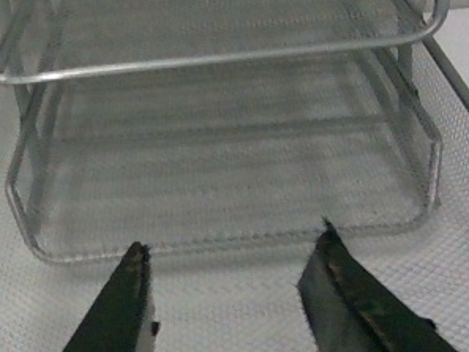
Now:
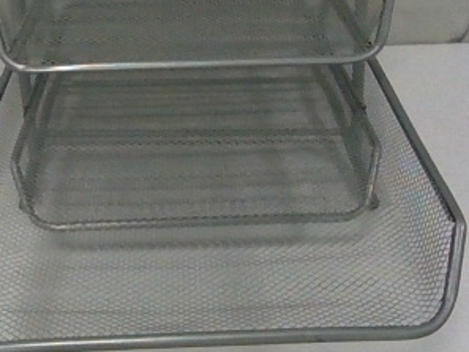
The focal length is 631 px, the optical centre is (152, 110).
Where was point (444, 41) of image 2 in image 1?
out of view
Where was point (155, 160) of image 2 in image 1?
[176, 164]
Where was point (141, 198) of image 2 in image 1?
[162, 211]
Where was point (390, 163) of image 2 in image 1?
[466, 165]
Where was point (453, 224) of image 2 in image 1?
out of view
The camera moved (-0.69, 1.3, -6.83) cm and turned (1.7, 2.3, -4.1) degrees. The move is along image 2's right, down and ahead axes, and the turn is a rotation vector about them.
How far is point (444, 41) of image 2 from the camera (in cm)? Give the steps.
In image 1: out of view, so can't triangulate
Depth ~ 74.2 cm
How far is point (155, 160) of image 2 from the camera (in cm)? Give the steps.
In image 1: (176, 164)
Lens distortion: small
With the camera's turn undone = (176, 164) rotated by (-1.7, -2.3, 4.1) degrees = (146, 184)
Shift in y = 184 - 160 = 24 px
Pixels from centre = 184 - 110 = 74 px
Depth = (focal length * move down - pixels from centre * move ahead) / shift = (631 * 1.3 - 74 * (-6.83)) / 24 = (820.3 - (-505.42)) / 24 = 1325.72 / 24 = 55.2 cm
